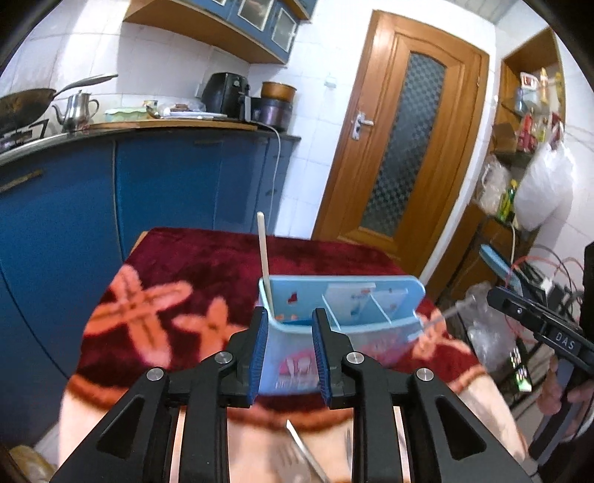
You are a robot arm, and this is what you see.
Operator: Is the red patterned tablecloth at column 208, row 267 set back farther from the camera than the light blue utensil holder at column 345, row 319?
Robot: Yes.
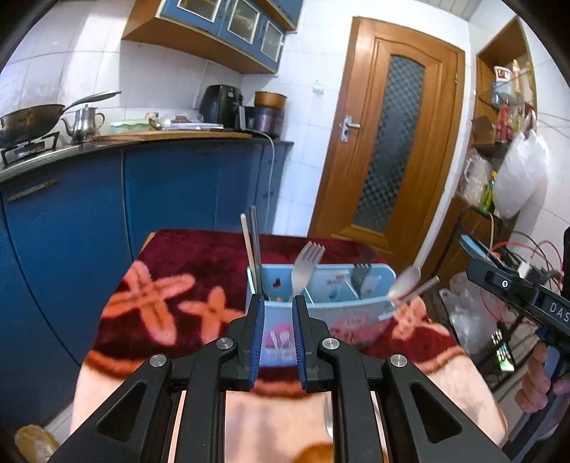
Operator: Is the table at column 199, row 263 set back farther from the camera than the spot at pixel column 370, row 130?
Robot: No.
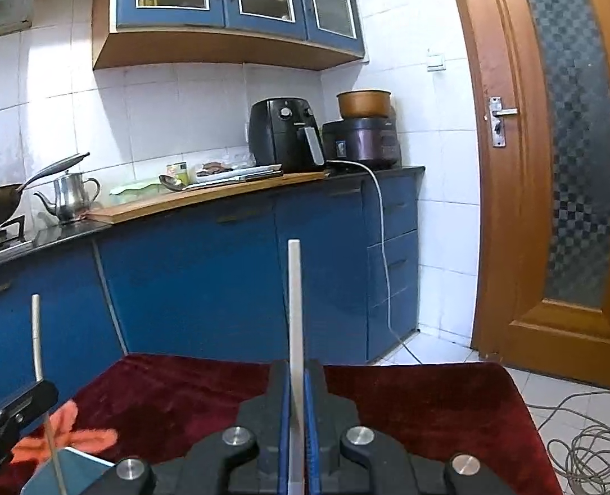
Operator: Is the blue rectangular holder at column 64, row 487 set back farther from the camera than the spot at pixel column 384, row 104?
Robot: No.
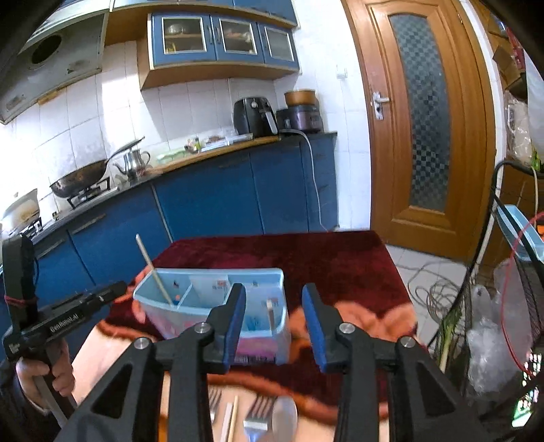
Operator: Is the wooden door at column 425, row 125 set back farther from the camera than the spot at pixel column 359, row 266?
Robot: Yes.
